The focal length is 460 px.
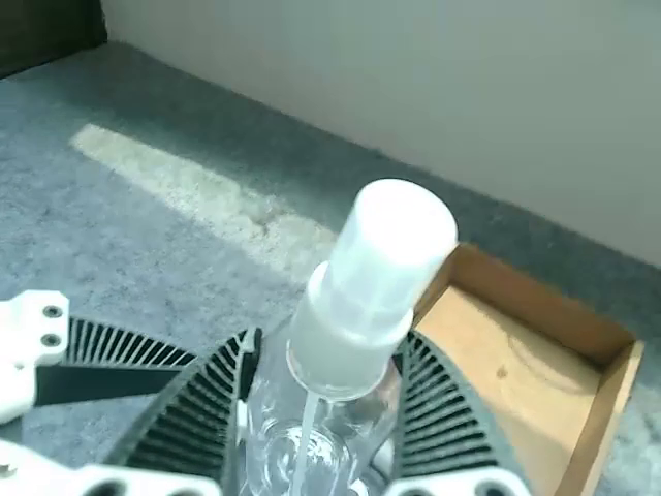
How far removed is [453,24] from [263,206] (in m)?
0.243

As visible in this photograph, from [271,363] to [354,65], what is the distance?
1.479 feet

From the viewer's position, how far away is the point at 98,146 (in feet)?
1.671

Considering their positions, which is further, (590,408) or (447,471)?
(590,408)

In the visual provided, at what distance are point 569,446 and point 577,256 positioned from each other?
198 mm

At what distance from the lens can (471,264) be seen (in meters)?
0.395

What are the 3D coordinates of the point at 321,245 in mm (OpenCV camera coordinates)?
(-19, -3, 430)

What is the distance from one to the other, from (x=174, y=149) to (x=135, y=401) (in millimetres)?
299

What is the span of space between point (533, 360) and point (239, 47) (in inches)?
18.92

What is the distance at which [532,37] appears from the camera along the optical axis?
39.5 centimetres

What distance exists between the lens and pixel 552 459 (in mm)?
307

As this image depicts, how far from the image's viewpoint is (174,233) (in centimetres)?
42.6

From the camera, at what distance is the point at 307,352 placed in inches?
4.18

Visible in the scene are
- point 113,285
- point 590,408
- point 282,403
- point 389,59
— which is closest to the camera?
point 282,403

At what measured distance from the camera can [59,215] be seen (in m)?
0.430

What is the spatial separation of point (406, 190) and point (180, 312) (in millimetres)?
318

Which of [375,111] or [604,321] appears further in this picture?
[375,111]

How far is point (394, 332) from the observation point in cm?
10.0

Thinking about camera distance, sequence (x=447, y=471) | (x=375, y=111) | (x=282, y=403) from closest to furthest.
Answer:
(x=447, y=471), (x=282, y=403), (x=375, y=111)

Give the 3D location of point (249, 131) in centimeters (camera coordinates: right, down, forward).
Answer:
(-11.1, -13.9, 55.4)

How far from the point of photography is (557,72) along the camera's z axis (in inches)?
15.78

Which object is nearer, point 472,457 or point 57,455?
point 472,457

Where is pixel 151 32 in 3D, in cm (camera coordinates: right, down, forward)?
(-26.2, -29.6, 64.1)
